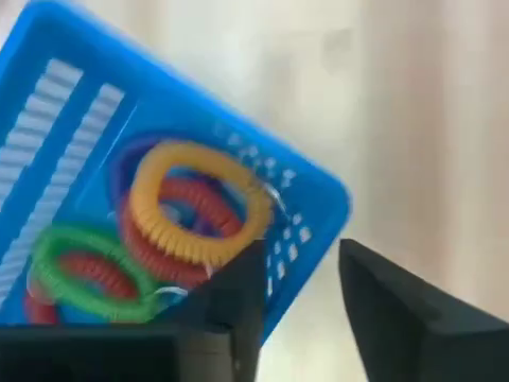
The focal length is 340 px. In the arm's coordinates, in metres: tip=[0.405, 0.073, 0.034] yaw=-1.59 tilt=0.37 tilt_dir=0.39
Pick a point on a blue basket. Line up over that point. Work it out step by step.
Blue basket: pixel (75, 93)
Where the gripper would land: (306, 254)
Offset right in the image ~ -0.082 m
Offset up in the image ~ 0.055 m
Image right, in the arm's axes = (cos(yaw), sin(yaw)) = (cos(-1.59), sin(-1.59)) = (-0.019, -1.000)
Image up, in the arm's axes = (-sin(yaw), cos(yaw)) = (1.000, -0.019)
Move = offset right * image right + offset up * image up = -0.082 * (-0.019, -1.000) + 0.055 * (1.000, -0.019) = (0.057, 0.081) m
New position = tip + move = (0.405, 0.073) + (0.057, 0.081) = (0.462, 0.154) m
Length of the move = sqrt(0.057**2 + 0.081**2) = 0.099 m
Lined up before the move (within 0.02 m)? 0.099 >= 0.02, so no
